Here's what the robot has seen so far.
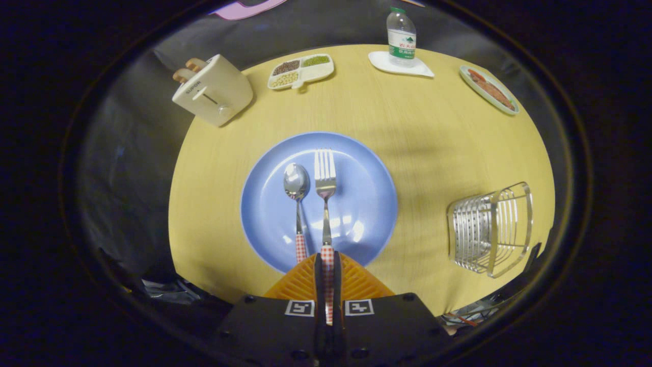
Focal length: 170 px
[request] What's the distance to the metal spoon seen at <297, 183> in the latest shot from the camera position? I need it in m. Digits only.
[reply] 0.219
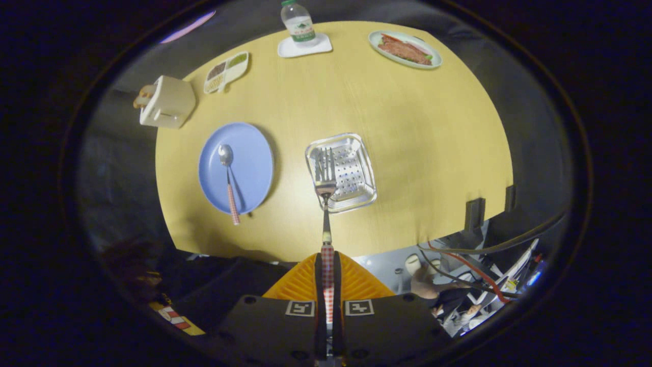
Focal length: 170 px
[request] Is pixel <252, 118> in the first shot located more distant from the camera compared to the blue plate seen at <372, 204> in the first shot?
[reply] yes
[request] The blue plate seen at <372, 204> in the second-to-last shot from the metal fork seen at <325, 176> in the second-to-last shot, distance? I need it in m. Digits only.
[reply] 0.070
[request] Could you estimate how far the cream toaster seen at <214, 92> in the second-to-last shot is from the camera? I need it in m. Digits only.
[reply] 0.215
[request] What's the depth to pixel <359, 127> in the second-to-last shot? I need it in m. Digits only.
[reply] 0.240
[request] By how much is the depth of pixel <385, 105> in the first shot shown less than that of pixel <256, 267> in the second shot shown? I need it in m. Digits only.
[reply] 0.060
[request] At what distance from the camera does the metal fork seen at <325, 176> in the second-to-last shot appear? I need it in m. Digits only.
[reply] 0.186
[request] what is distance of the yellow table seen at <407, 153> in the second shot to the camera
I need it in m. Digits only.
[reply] 0.282
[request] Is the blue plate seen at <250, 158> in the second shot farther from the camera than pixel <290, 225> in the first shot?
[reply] yes
